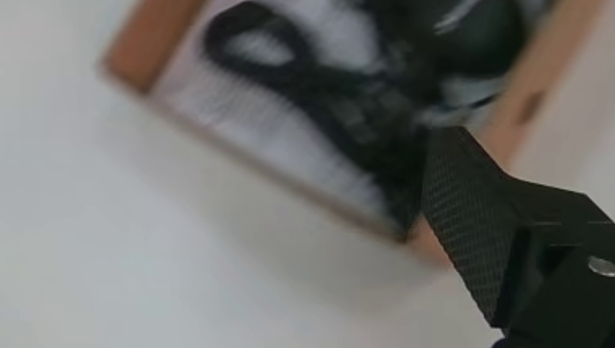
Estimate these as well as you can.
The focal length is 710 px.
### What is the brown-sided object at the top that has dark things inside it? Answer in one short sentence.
It is an open box.

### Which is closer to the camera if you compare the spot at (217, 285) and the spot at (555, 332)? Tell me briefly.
the spot at (555, 332)

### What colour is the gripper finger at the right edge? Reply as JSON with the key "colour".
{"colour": "black"}

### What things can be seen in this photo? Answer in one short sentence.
An open brown box with blurry black items inside, a pale surface, and part of a black gripper are in view.

